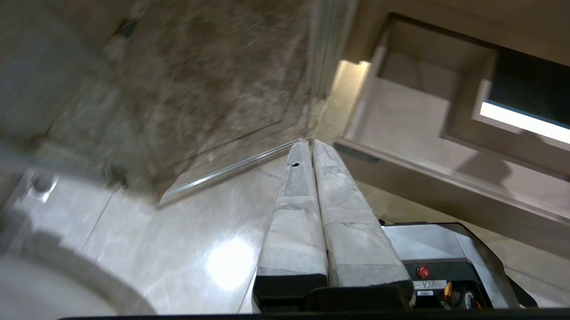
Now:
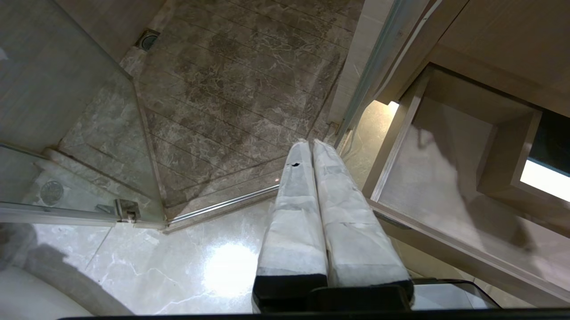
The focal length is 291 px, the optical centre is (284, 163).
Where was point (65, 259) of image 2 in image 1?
[62, 242]
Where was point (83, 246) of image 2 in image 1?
[79, 226]
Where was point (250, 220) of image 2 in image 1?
[239, 189]
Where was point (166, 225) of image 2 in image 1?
[157, 200]
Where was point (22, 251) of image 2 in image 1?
[18, 238]
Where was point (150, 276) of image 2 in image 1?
[146, 250]
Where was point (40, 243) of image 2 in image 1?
[36, 229]
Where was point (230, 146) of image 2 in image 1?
[214, 121]
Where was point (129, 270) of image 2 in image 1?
[125, 247]
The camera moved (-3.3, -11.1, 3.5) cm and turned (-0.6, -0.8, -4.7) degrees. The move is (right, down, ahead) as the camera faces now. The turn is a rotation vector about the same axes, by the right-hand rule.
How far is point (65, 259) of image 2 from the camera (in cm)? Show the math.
Same point in image 1: (62, 242)
Lens distortion: small
With the camera's turn undone = (62, 242) rotated by (0.6, 0.8, 4.7) degrees = (63, 220)
Parallax in y = 220 - 259 = -39 px
Pixels from centre = 220 - 163 = 57 px
Depth = (focal length · move down - pixels from centre · move ahead) / parallax = (291 · (-11.1) - 57 · 3.5) / (-39) = (-3230.1 - 199.5) / (-39) = -3429.6 / (-39) = 87.9 cm
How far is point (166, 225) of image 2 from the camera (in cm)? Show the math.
Same point in image 1: (157, 200)
Lens distortion: small
With the camera's turn undone = (157, 200) rotated by (0.6, 0.8, 4.7) degrees = (159, 186)
Parallax in y = 186 - 225 = -39 px
Pixels from centre = 186 - 163 = 23 px
Depth = (focal length · move down - pixels from centre · move ahead) / parallax = (291 · (-11.1) - 23 · 3.5) / (-39) = (-3230.1 - 80.5) / (-39) = -3310.6 / (-39) = 84.9 cm
